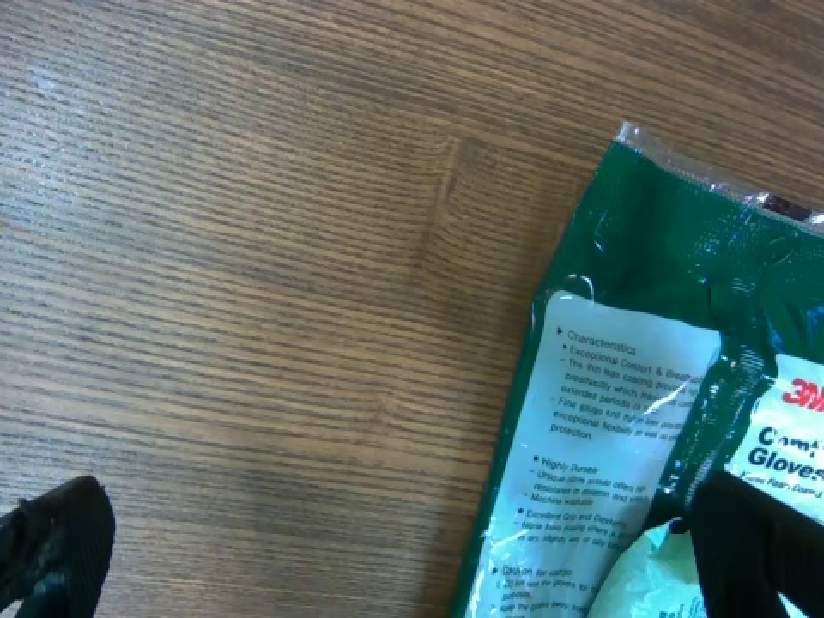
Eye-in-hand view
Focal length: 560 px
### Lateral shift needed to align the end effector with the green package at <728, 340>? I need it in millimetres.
Right: 93 mm

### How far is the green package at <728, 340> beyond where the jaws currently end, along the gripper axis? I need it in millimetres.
Around 66 mm

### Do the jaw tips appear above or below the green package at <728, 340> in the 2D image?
Below

